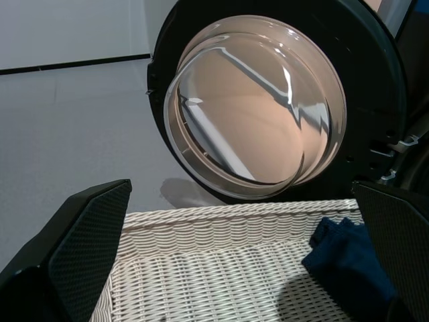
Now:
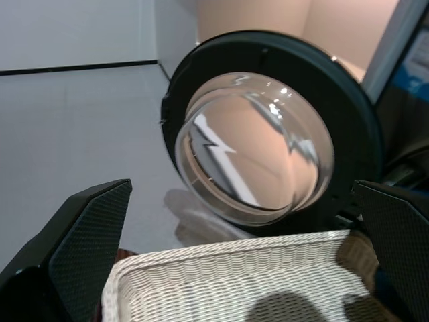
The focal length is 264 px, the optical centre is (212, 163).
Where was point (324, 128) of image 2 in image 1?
[335, 73]
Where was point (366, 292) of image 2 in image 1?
hidden
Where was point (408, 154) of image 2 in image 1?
out of view
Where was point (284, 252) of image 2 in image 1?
[292, 221]
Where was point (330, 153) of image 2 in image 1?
[342, 105]
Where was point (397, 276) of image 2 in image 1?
on the gripper
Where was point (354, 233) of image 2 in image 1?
hidden
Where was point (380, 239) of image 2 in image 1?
on the gripper
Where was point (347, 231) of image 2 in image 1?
hidden
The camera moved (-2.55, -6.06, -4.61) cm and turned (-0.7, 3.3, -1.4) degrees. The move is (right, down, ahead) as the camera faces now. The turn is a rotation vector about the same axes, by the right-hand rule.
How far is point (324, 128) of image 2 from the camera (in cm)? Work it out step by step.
Match in image 1: (335, 73)
Lens distortion: small
Corrected for the turn = (335, 73) rotated by (0.7, -3.3, 1.4) degrees = (320, 74)
Disparity in y = 74 − 128 = -54 px
Pixels from centre = 74 − 163 = -89 px
Depth = (focal length × move down − pixels from centre × move ahead) / disparity = (264 × (-6.06) − (-89) × (-4.61)) / (-54) = (-1599.84 − 410.29) / (-54) = -2010.13 / (-54) = 37.2 cm
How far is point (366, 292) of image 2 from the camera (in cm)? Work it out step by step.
Match in image 1: hidden, so can't triangulate
Estimated depth ≈ 42.0 cm
